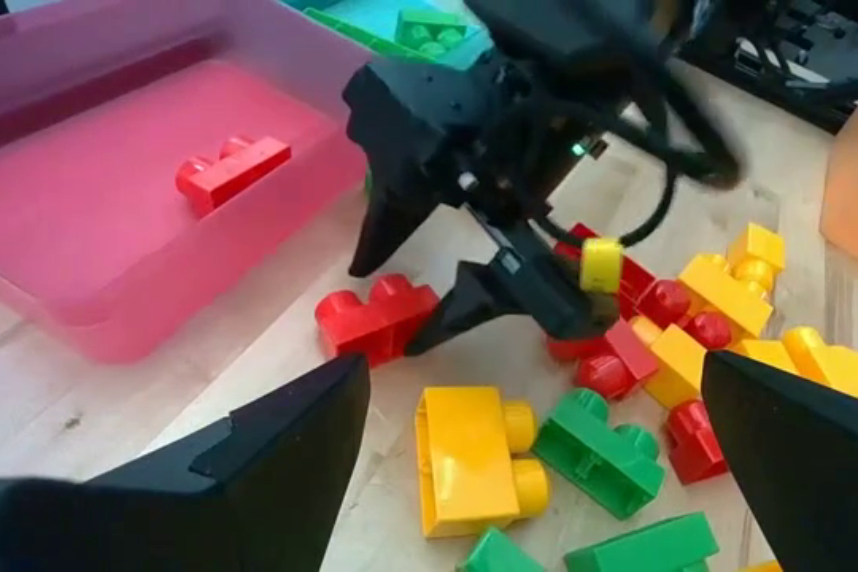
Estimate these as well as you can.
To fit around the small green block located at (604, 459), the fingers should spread 4.2 centimeters.
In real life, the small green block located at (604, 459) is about 6.4 centimeters long.
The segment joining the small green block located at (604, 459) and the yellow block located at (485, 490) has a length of 6.4 centimeters.
